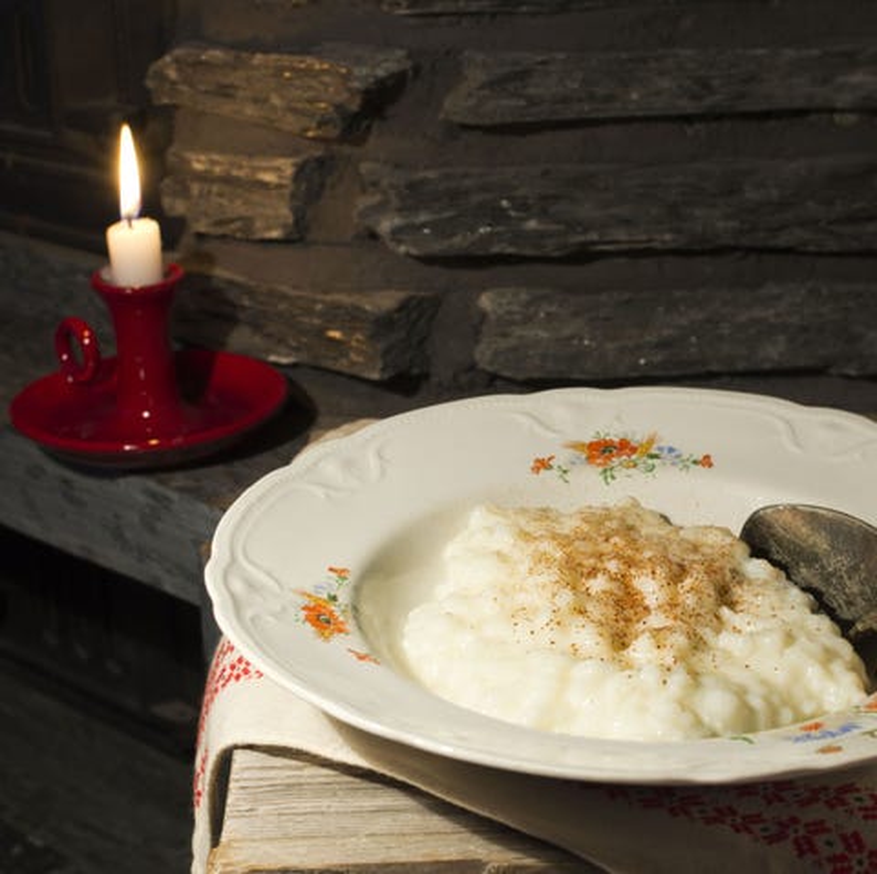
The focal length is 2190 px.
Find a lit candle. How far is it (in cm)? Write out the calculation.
Location: (132, 229)
Edge pixels: (125, 125), (137, 286)
Span in the image = sqrt((137 - 125)^2 + (286 - 125)^2) = 161 px
Real span ≈ 7.1 cm
Depth = focal length * real span / span in the image = 2190 * 7.1 / 161 = 96.6 cm
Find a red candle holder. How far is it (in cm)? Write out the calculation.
Location: (141, 388)
Edge pixels: (13, 399), (284, 384)
Span in the image = sqrt((284 - 13)^2 + (399 - 384)^2) = 271 px
Real span ≈ 12.4 cm
Depth = focal length * real span / span in the image = 2190 * 12.4 / 271 = 100.2 cm
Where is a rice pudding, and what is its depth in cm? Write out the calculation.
Location: (625, 629)
Edge pixels: (421, 604), (863, 666)
Span in the image = sqrt((863 - 421)^2 + (666 - 604)^2) = 446 px
Real span ≈ 15.1 cm
Depth = focal length * real span / span in the image = 2190 * 15.1 / 446 = 74.1 cm
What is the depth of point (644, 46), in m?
0.96
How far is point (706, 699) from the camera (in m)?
0.71
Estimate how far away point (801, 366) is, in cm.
100.7
